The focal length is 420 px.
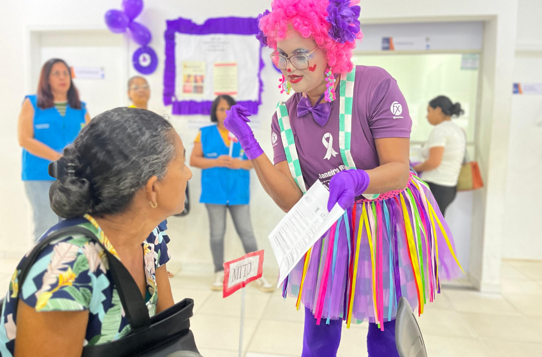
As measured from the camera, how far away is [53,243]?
0.80 m

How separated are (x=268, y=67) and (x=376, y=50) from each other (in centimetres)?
94

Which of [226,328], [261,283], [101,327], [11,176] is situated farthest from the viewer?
[11,176]

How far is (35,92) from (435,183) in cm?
369

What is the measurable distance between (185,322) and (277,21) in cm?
94

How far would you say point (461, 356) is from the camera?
2410 mm

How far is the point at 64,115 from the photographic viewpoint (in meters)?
3.16

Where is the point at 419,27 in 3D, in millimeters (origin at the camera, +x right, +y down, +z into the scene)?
(1250, -1277, 3547)

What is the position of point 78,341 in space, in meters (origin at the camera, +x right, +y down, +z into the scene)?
(-0.37, 0.31, 0.81)

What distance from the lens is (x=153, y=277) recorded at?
42.1 inches

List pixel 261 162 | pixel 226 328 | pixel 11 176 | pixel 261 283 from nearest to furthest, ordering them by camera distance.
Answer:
pixel 261 162, pixel 226 328, pixel 261 283, pixel 11 176

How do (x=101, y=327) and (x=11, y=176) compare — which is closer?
(x=101, y=327)

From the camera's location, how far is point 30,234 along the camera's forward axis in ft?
13.2

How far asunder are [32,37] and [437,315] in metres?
4.14

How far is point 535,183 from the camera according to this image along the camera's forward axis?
417 cm

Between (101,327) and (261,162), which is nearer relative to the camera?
(101,327)

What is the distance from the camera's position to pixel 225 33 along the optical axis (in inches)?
141

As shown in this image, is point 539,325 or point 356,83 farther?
point 539,325

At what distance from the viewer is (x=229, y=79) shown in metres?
3.64

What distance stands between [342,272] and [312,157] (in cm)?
39

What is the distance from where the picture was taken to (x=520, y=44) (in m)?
3.94

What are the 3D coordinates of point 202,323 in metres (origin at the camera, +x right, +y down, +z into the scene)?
(-0.45, 0.95, 2.76)

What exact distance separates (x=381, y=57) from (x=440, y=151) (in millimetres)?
1015
